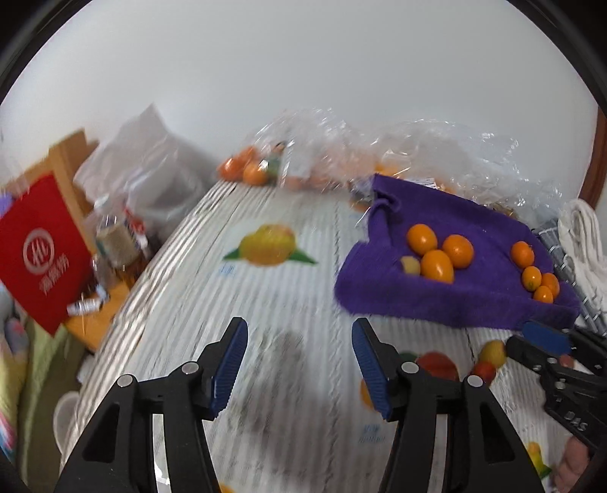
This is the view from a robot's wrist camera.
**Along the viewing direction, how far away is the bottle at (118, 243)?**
roughly 274 millimeters

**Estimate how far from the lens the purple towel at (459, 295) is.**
roughly 153 millimeters

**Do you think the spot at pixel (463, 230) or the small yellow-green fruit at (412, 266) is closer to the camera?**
the small yellow-green fruit at (412, 266)

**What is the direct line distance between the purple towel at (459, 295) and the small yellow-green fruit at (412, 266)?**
roughly 50 millimeters

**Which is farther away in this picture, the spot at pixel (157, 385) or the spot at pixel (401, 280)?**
the spot at pixel (401, 280)

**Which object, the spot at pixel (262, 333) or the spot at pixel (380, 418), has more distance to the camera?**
the spot at pixel (262, 333)

